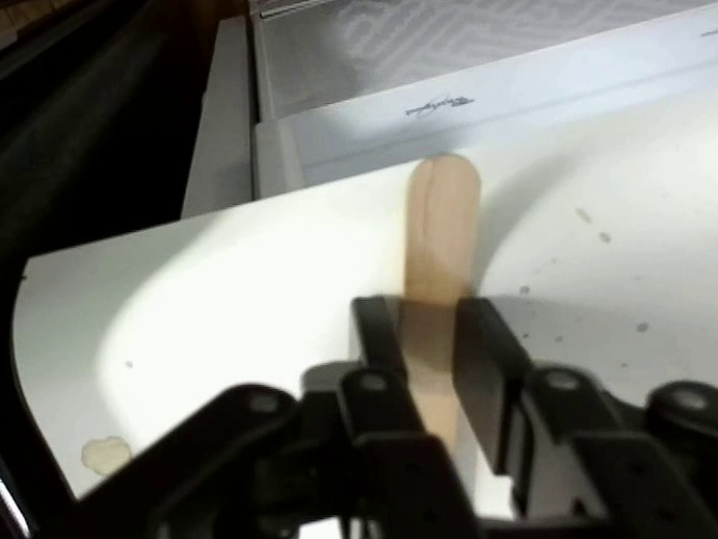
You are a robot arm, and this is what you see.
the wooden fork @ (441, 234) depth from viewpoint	171 mm.
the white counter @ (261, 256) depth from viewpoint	174 mm.
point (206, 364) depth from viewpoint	177 mm.
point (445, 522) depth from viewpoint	89 mm.
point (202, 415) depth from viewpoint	116 mm.
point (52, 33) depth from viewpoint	361 mm.
